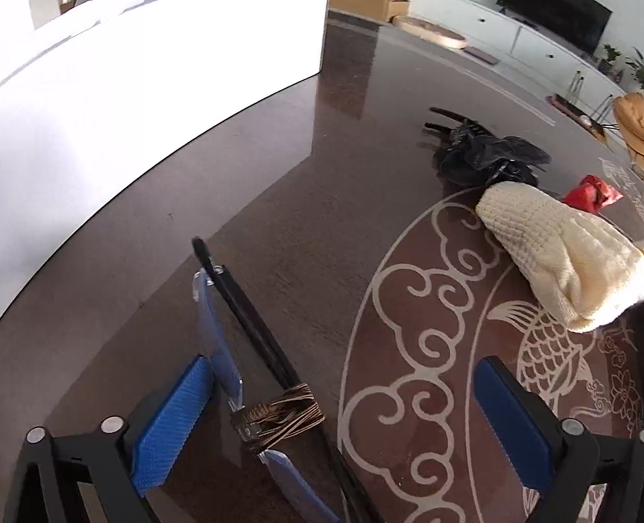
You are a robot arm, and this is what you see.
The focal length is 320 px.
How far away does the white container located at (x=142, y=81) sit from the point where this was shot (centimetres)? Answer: About 13 cm
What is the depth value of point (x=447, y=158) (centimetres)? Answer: About 17 cm
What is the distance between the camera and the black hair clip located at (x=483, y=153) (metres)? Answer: About 0.15 m
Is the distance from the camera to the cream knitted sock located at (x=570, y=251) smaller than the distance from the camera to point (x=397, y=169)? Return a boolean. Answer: True
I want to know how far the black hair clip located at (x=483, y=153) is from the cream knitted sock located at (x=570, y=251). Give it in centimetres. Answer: About 7 cm
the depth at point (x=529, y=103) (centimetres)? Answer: About 27 cm
